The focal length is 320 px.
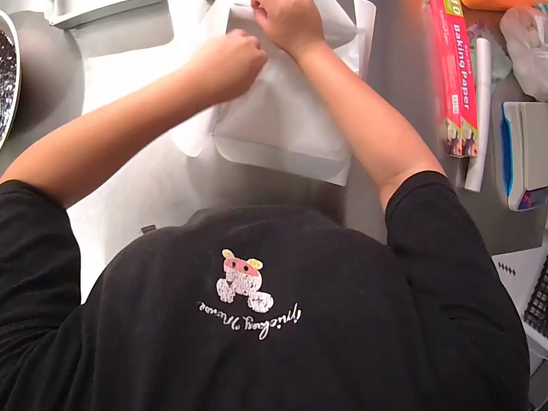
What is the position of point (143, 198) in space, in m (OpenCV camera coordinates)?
(-0.213, -0.010, 0.494)

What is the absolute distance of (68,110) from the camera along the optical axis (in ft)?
1.50

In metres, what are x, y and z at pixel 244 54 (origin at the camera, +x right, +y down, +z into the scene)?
(-0.028, -0.163, 0.318)

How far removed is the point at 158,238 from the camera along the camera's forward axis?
0.23 meters

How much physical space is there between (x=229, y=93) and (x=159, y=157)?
0.21m

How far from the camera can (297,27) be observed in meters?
0.36

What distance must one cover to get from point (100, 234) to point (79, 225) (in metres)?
0.04

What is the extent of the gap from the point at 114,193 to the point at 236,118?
0.24 meters

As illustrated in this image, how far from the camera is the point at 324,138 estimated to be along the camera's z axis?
443 millimetres

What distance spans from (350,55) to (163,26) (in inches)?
13.34

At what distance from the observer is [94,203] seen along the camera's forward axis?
46.6 cm

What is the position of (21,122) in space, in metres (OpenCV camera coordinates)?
(-0.458, -0.153, 0.437)

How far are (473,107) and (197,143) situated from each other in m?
0.50

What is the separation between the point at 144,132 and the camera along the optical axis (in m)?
0.29

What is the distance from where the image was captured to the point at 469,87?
19.07 inches

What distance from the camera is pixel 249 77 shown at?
34.1 centimetres

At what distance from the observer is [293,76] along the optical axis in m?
0.44
